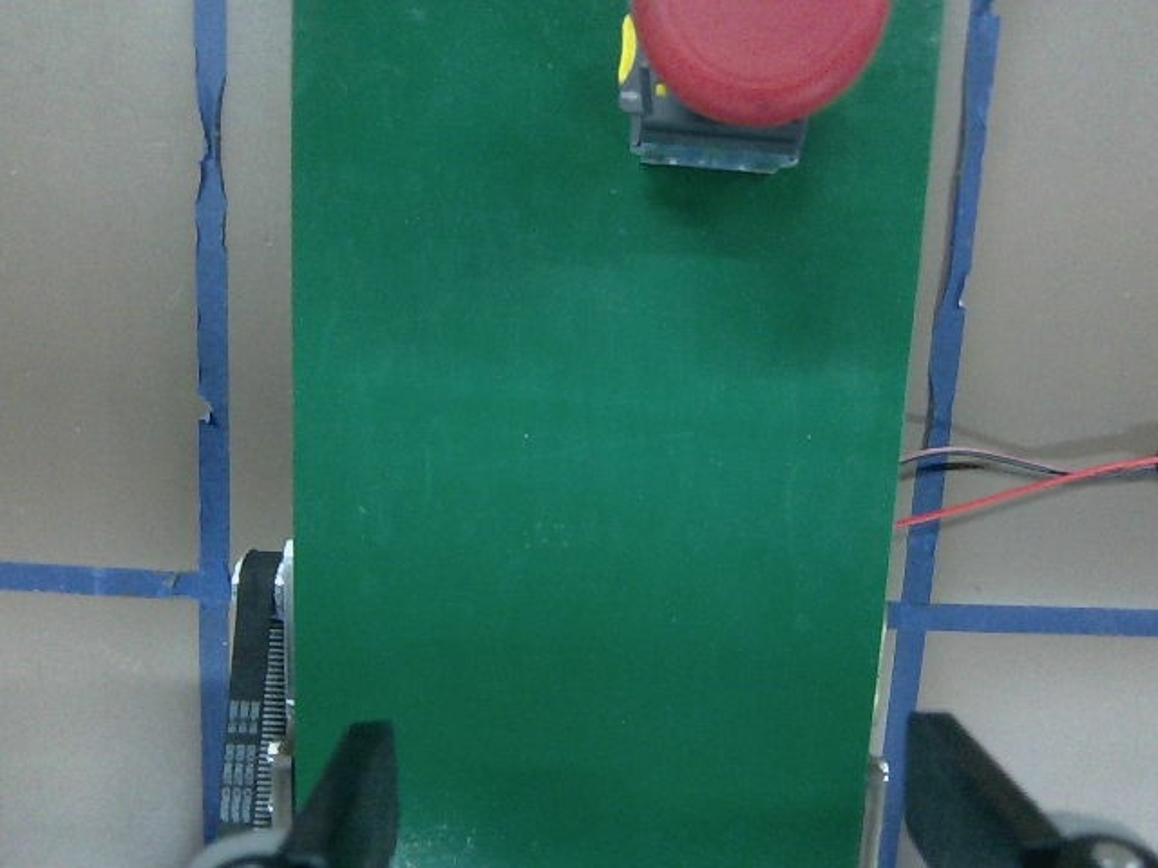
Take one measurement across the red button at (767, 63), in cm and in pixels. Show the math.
True span ~ 3.6 cm
Opposite edges: (652, 63), (867, 63)
Span in pixels = 867 - 652 = 215 px
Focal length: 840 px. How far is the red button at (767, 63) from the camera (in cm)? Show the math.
Depth = focal length * true span / span in pixels = 840 * 3.6 / 215 = 14.1 cm
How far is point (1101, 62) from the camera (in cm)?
26.1
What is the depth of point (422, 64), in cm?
19.0
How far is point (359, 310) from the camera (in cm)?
19.8
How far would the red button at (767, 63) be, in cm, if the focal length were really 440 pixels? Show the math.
Depth = focal length * true span / span in pixels = 440 * 3.6 / 215 = 7.4 cm
